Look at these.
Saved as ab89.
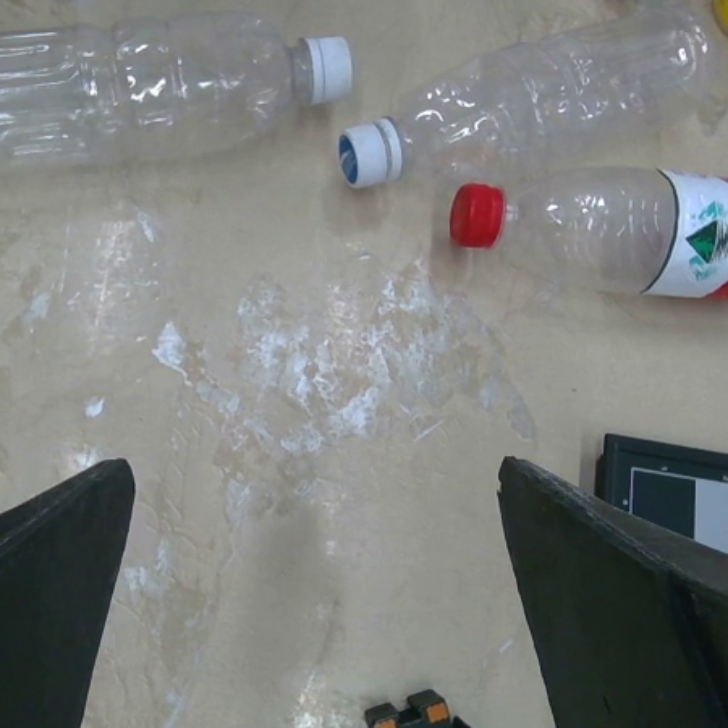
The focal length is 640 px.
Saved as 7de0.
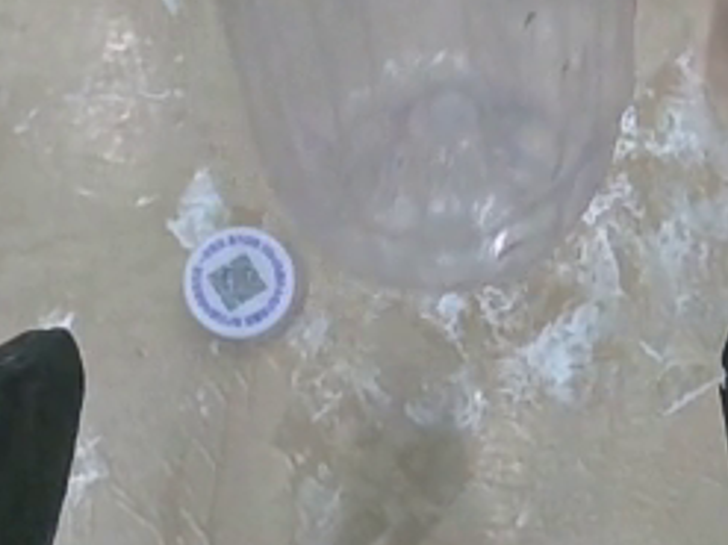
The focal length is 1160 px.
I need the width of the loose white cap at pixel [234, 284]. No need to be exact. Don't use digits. three centimetres
